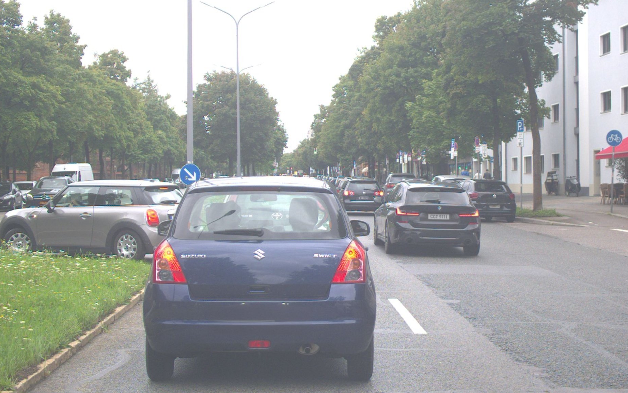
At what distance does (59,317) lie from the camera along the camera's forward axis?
10237 millimetres

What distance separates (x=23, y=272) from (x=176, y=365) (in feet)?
20.6

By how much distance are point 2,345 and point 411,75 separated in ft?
188

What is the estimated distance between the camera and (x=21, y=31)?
64004mm

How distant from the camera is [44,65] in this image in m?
64.5

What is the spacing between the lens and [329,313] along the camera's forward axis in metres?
8.04

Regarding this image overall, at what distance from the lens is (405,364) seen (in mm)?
9505

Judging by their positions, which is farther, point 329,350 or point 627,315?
point 627,315

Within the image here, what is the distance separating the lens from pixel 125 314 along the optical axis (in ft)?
39.8

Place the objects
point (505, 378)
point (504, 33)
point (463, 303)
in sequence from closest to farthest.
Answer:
point (505, 378) → point (463, 303) → point (504, 33)

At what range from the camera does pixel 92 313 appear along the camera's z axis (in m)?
10.8

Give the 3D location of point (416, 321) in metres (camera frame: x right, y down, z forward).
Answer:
(1.08, 1.31, 12.31)

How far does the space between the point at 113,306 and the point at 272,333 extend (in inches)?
158

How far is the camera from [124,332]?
11.3 m

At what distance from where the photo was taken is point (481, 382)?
870 centimetres

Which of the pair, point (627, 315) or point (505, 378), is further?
point (627, 315)

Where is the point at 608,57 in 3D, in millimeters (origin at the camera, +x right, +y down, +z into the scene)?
(15144, -7080, 60008)

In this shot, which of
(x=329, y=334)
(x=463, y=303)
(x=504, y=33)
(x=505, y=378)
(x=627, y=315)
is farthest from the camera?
(x=504, y=33)

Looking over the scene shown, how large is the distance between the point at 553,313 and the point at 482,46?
26.8 m

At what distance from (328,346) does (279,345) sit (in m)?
0.34

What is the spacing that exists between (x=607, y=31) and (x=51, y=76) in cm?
2946

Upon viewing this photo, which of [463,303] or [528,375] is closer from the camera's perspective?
[528,375]

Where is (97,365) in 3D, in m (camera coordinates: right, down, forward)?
(-1.71, 1.32, 9.21)
